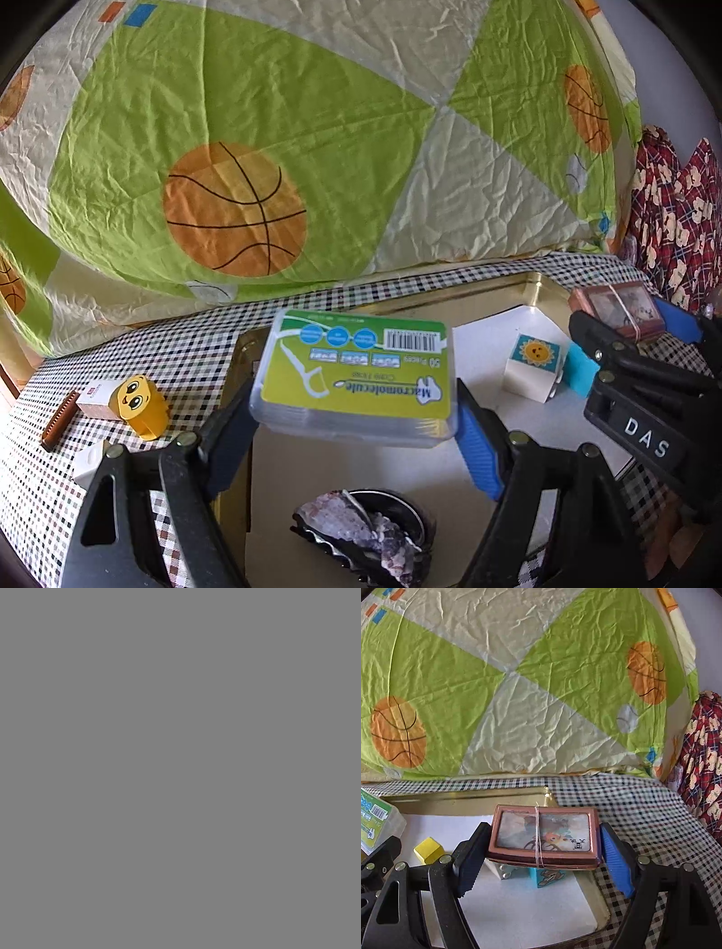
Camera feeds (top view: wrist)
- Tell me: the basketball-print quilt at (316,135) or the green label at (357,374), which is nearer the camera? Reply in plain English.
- I'd say the green label.
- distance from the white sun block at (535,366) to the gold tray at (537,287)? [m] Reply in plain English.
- My estimate is 0.12m.
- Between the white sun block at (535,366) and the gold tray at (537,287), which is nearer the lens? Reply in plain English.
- the white sun block
